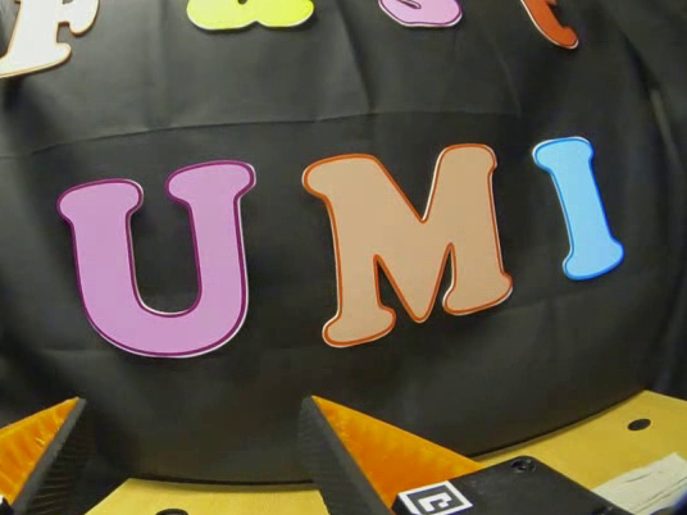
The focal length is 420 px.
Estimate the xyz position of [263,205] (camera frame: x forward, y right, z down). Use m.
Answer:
(0.566, -0.112, -0.083)

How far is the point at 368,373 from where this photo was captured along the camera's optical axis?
0.606 metres

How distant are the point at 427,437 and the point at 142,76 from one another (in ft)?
2.752

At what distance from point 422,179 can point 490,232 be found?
0.144 metres

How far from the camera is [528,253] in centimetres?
63.9

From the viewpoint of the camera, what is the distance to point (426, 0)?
2.255ft

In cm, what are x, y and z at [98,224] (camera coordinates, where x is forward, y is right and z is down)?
(51.7, -35.4, -5.1)

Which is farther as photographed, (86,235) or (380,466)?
(86,235)

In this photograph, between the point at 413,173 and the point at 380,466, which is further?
the point at 413,173

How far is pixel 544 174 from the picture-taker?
66.6 centimetres

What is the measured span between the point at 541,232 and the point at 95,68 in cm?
83.5

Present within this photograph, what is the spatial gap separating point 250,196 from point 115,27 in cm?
47.4

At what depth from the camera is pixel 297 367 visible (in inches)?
23.16

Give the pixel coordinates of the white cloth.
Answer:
(646, 482)

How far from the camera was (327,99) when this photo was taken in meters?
0.611

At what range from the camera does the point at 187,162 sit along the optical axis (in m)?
0.551

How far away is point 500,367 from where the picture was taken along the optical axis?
631mm
